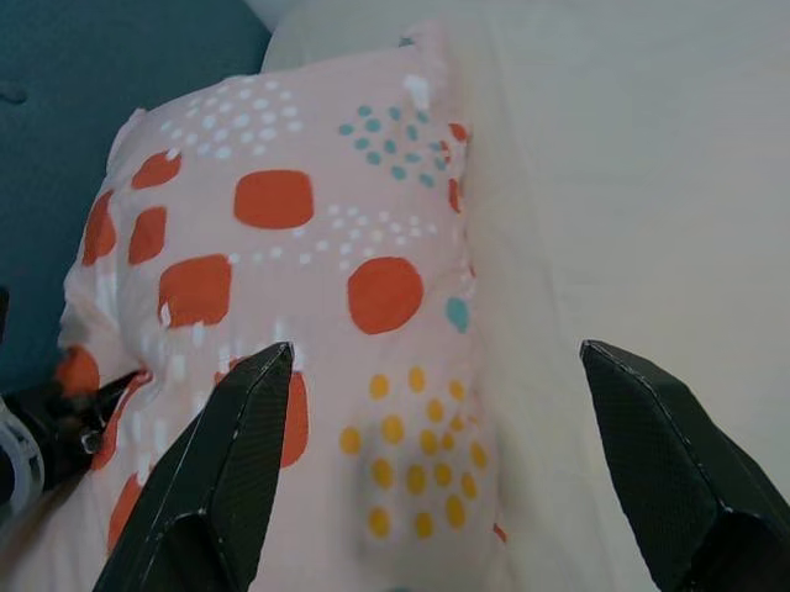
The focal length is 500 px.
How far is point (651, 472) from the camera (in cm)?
8.4
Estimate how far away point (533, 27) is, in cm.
55.5
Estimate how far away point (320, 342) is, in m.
0.321
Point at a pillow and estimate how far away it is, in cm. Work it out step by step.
Position in the image: (278, 206)
Edges: (65, 311), (473, 307)
Size in pixels = sqrt((473 - 65)^2 + (311 - 307)^2) = 408 px
Physical size: about 32.9 cm
Distance = focal length * physical size / size in pixels = 500 * 32.9 / 408 = 40.3 cm
